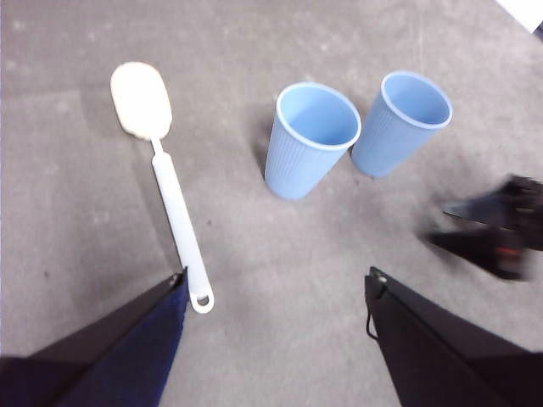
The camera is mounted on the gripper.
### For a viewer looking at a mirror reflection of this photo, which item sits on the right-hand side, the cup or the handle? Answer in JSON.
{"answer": "the handle"}

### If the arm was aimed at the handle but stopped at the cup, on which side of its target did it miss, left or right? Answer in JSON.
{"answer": "right"}

